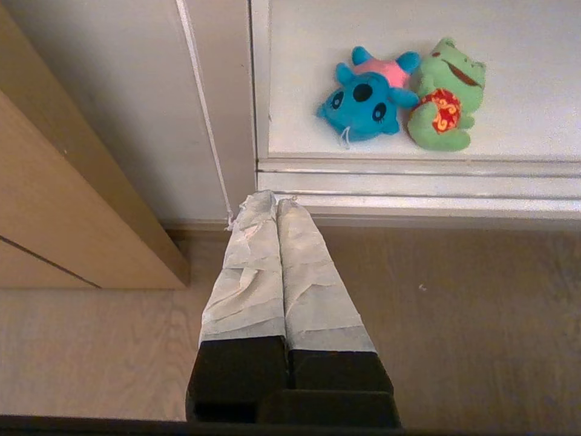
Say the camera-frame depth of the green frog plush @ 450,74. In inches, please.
approx. 26.4in

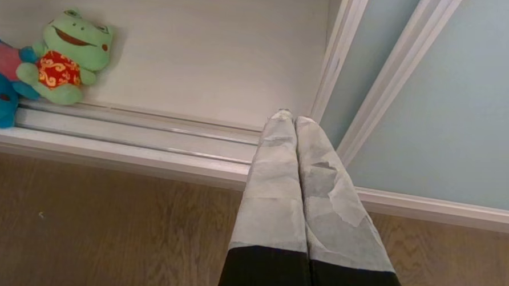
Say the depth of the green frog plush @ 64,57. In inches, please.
approx. 27.8in

